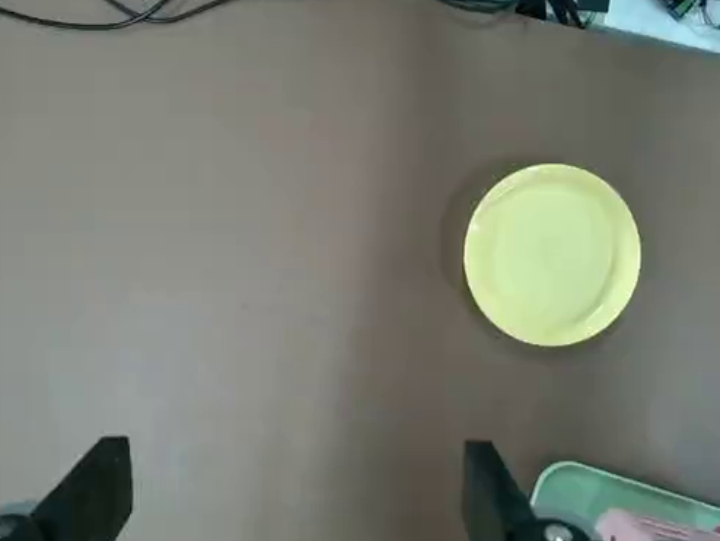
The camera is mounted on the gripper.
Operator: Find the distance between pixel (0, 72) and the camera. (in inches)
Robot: 21.4
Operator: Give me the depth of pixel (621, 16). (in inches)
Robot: 24.4
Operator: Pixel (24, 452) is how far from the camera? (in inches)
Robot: 21.6
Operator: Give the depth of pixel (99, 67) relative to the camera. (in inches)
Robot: 21.8
